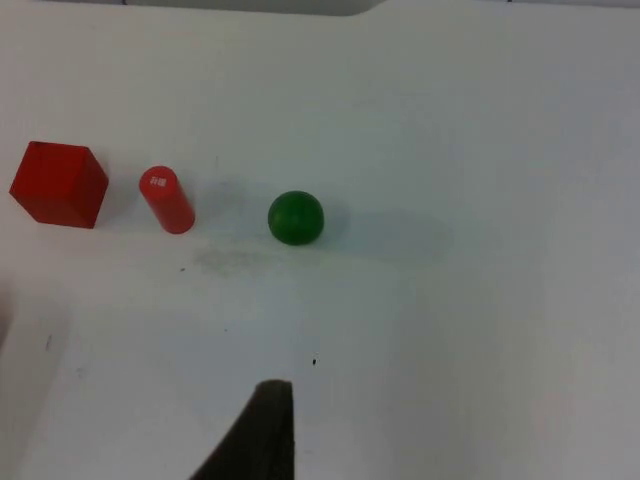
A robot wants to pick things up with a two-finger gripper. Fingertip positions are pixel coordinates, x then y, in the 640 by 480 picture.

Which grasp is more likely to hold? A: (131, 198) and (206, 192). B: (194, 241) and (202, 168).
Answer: A

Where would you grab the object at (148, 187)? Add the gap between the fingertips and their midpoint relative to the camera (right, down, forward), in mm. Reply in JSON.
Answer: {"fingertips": [[139, 216], [197, 189]], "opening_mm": 50, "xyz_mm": [-118, -43, 482]}

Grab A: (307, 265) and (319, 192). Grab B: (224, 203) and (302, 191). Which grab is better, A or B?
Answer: A

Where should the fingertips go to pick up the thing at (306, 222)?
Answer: [[257, 232], [337, 220]]

